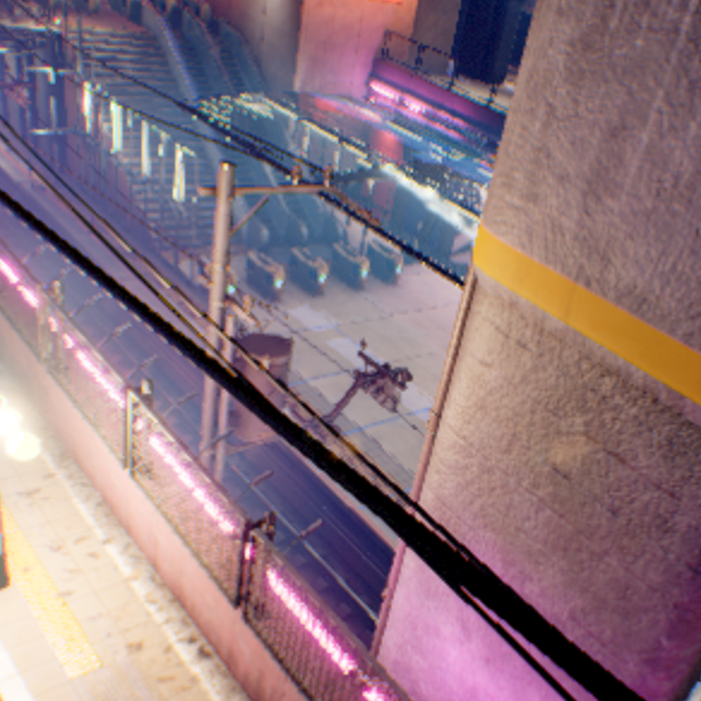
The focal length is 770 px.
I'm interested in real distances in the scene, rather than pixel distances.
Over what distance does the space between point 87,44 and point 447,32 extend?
1950 centimetres

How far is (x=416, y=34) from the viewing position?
44.1m

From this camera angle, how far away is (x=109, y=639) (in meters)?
8.35

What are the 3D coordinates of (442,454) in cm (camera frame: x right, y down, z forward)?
(92, 104, 732)

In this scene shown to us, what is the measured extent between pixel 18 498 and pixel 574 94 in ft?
27.1

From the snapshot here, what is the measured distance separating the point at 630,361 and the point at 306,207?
33.3 meters

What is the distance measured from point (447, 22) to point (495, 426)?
140 feet

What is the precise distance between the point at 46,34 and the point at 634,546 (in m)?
36.5

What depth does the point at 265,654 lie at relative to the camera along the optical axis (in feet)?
24.1

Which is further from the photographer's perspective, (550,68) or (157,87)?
(157,87)

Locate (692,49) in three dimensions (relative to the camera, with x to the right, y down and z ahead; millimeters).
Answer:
(2113, -1817, 4754)

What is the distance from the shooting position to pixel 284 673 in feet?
23.3

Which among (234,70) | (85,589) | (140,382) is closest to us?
(85,589)

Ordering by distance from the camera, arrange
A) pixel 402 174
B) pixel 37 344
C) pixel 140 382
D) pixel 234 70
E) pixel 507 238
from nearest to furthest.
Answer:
pixel 507 238 < pixel 37 344 < pixel 402 174 < pixel 140 382 < pixel 234 70

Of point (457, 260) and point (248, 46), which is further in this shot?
point (248, 46)

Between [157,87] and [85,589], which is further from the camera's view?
[157,87]

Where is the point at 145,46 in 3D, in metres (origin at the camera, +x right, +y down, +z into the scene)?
(-8.74, -13.06, 37.39)

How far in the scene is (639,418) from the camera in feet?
17.9

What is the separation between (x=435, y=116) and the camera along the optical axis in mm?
36394

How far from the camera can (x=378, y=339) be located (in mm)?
29254

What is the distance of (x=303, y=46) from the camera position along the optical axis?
3710 cm

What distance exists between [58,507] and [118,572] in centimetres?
141

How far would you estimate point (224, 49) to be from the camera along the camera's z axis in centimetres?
4027
